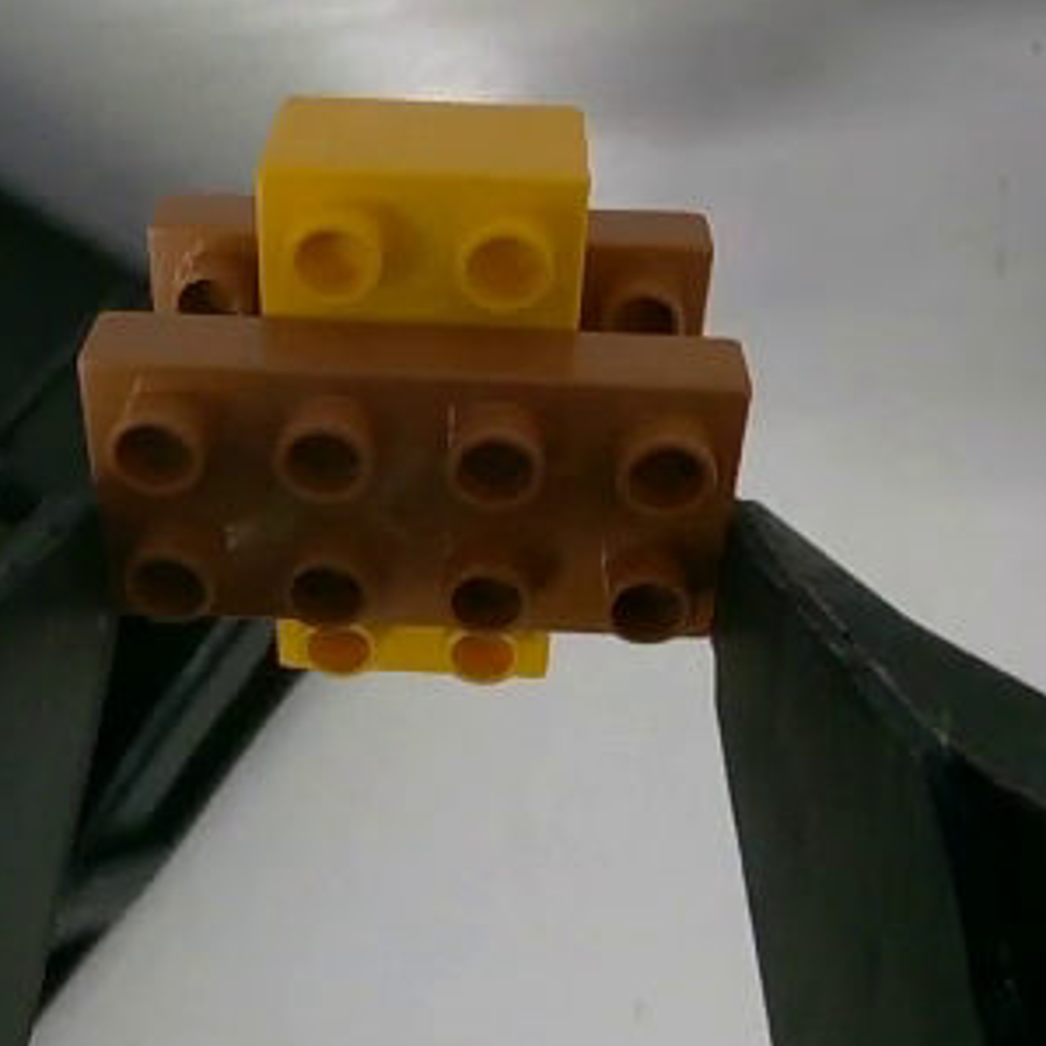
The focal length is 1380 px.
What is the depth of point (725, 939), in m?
0.301
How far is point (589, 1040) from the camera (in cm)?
32.7
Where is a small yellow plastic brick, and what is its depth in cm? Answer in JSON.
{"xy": [400, 208], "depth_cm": 12.8}
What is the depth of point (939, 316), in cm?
22.3
